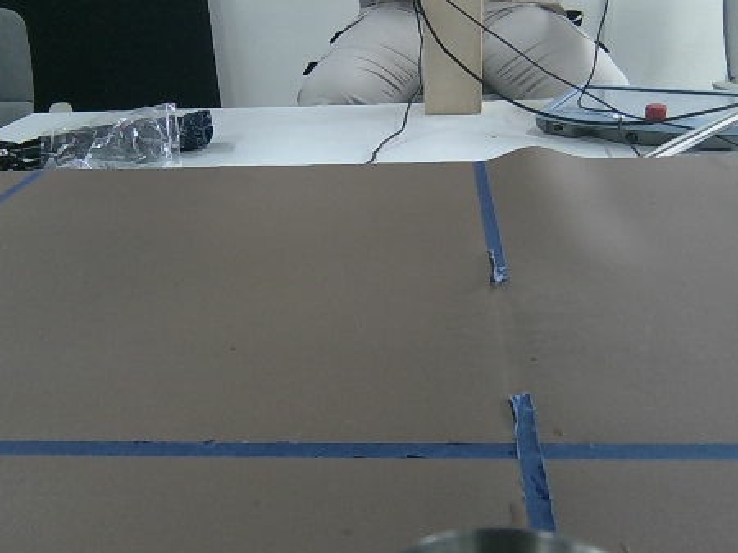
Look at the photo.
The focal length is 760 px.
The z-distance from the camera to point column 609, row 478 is 295 mm.
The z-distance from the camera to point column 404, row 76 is 1525 mm.
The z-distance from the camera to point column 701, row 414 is 329 mm.
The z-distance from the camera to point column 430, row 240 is 517 mm.
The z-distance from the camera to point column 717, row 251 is 476 mm.
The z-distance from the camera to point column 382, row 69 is 1449 mm.
